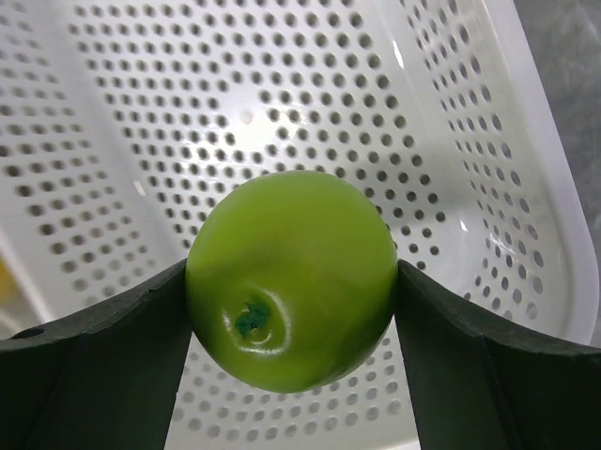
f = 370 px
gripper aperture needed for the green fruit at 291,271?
approximately 0.069 m

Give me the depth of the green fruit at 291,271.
approximately 0.105 m

